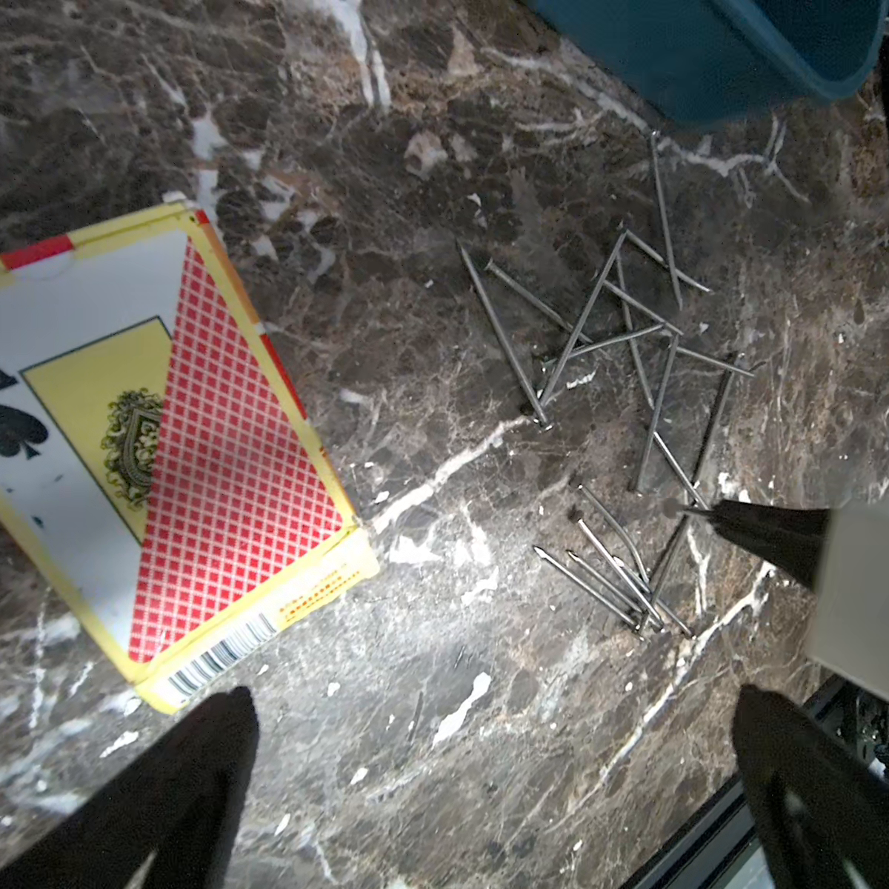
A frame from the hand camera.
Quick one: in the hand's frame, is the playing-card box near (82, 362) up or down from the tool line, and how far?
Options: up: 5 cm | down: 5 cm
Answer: up: 5 cm
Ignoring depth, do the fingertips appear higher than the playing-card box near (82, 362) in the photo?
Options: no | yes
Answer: no
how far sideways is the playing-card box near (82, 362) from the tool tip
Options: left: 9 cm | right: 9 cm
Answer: left: 9 cm
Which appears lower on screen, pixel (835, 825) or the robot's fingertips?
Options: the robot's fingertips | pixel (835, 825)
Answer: pixel (835, 825)
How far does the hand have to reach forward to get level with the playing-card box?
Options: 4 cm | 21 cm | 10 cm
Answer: 4 cm
